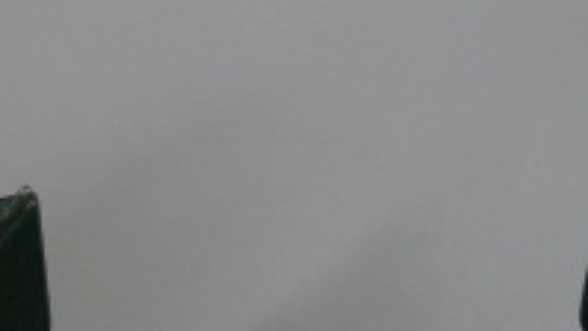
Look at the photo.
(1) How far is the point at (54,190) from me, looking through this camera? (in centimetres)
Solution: 17.5cm from the camera.
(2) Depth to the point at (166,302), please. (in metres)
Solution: About 0.154m from the camera.
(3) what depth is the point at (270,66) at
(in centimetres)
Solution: 20.4cm from the camera.
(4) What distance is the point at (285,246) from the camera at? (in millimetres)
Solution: I'd say 164mm.
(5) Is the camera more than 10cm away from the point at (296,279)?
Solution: Yes.
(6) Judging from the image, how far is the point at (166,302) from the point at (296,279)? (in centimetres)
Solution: Just about 3.2cm.
